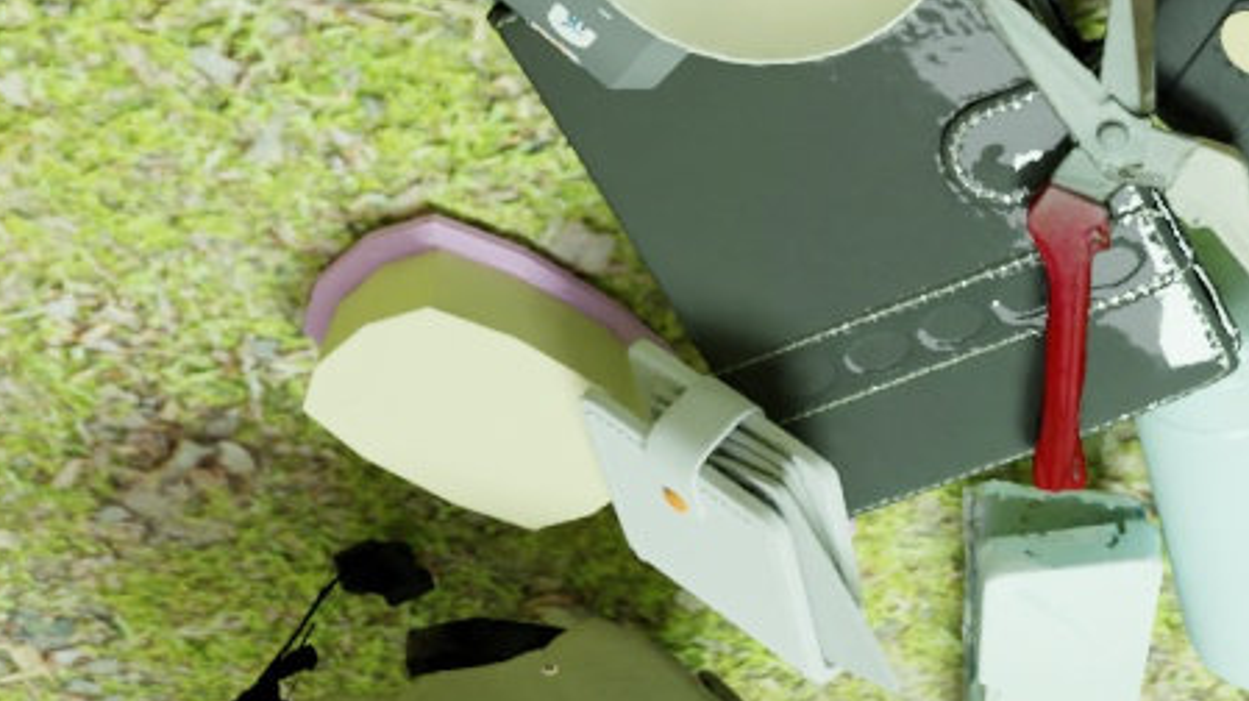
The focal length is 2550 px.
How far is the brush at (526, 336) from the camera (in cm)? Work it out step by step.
Edges: (313, 280), (849, 545)
Actual size parallel to the image plane ~ 21.1 cm
Apparent size = sqrt((849 - 313)**2 + (545 - 280)**2) = 598 px
Depth = focal length * actual size / apparent size = 2550 * 21.1 / 598 = 90.0 cm
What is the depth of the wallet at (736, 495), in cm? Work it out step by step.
Edges: (586, 430), (882, 647)
Actual size parallel to the image plane ~ 11.9 cm
Apparent size = sqrt((882 - 586)**2 + (647 - 430)**2) = 367 px
Depth = focal length * actual size / apparent size = 2550 * 11.9 / 367 = 82.7 cm
